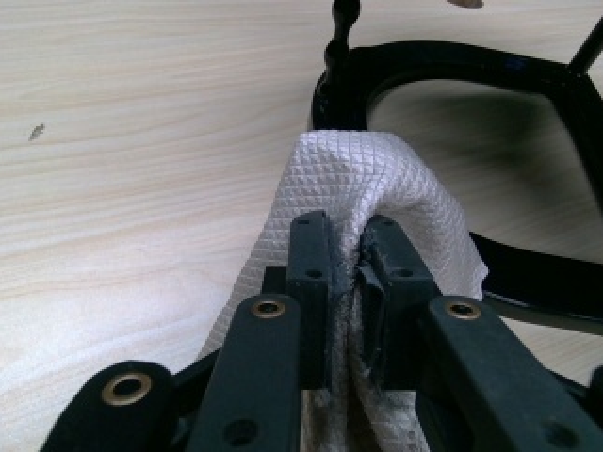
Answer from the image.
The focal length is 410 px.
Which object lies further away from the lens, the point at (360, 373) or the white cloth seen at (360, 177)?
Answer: The white cloth seen at (360, 177).
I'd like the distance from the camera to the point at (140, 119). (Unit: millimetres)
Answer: 271 mm.
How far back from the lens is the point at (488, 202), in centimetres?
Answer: 26.2 cm.
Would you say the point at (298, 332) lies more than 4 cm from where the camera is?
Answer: Yes.
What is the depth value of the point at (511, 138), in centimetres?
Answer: 31.0 cm.
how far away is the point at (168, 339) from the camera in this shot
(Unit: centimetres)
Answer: 18.3 cm.
